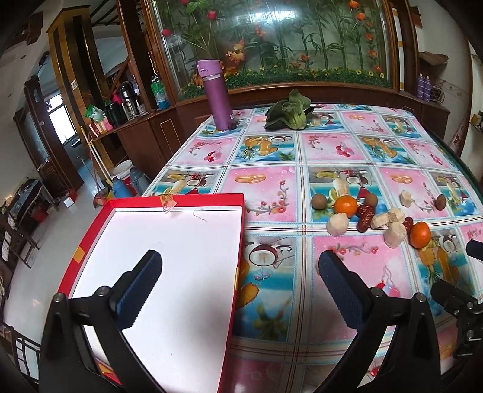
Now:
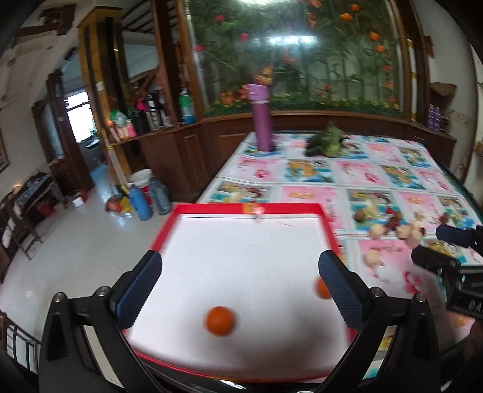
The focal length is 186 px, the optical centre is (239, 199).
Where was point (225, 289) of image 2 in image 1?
hidden
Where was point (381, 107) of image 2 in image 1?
[365, 76]
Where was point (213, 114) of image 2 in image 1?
[187, 96]
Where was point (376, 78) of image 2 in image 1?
[358, 47]
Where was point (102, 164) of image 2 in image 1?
[88, 160]
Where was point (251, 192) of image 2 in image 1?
[195, 180]
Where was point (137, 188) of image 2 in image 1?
[119, 180]
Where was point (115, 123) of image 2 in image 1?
[92, 119]
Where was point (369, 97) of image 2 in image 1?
[351, 66]
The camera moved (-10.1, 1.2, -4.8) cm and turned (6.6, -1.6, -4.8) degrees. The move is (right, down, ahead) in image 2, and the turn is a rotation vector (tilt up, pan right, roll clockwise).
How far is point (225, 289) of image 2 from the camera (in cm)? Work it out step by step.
Match in image 1: hidden, so can't triangulate
Estimated depth ≈ 21.4 cm
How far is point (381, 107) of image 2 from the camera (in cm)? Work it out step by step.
Match in image 1: (365, 76)
Lens distortion: too large to triangulate
Estimated depth ≈ 102.1 cm
